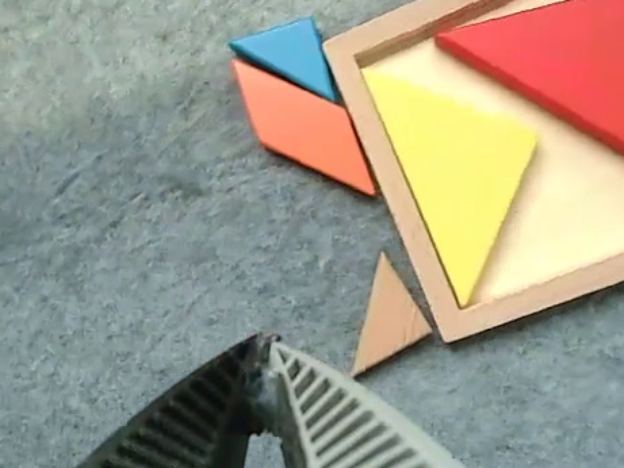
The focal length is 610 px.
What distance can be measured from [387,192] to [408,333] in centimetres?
5.1

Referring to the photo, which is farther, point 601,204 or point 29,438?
point 29,438

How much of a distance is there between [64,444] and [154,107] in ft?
0.458

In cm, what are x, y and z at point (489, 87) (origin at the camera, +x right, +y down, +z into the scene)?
(6.5, -5.3, 22.8)

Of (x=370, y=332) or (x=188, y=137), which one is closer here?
(x=370, y=332)

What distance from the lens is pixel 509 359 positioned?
0.223 m

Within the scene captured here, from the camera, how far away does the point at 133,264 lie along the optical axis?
242mm

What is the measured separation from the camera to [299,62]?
230mm

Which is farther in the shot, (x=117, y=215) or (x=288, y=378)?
(x=117, y=215)

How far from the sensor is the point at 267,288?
0.235m

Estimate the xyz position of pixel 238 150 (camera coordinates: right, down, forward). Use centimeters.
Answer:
(-2.9, -3.2, 24.0)

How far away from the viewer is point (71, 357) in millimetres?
243

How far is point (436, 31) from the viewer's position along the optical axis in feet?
0.756

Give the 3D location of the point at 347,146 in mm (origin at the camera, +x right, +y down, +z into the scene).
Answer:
(13, -32, 226)

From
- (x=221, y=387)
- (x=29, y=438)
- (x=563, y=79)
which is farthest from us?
(x=29, y=438)

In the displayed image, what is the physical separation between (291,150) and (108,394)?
120 mm

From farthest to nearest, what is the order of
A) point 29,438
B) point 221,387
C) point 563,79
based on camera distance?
point 29,438 → point 563,79 → point 221,387

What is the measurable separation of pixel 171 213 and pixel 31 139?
2.62 inches

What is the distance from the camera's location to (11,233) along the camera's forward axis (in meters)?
0.250

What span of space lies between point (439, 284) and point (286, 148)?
75mm

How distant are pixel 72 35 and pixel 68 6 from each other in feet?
0.041

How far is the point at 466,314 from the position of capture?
0.217m

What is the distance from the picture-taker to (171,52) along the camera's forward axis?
0.245m
